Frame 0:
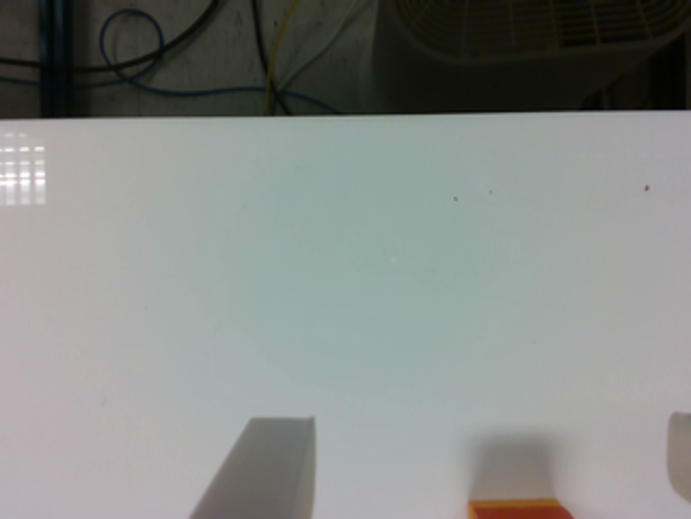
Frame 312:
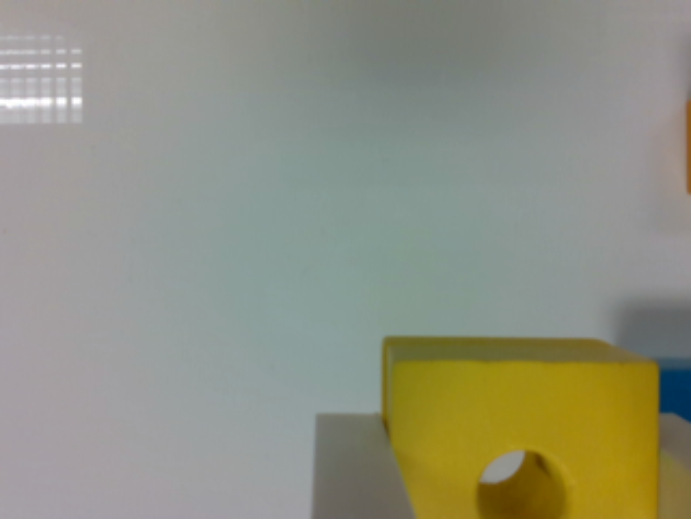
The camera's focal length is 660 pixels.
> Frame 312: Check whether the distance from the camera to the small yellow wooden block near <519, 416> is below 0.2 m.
Yes
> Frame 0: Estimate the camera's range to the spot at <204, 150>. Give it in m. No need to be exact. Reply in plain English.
Somewhere near 0.30 m.
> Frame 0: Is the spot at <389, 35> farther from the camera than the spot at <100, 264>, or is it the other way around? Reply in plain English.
The spot at <389, 35> is further.
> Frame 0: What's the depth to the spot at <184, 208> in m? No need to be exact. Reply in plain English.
0.30 m or so.
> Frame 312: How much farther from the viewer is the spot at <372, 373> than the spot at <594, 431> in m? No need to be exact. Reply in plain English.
0.17 m.
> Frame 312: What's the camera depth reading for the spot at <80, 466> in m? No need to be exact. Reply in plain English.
Depth: 0.29 m.
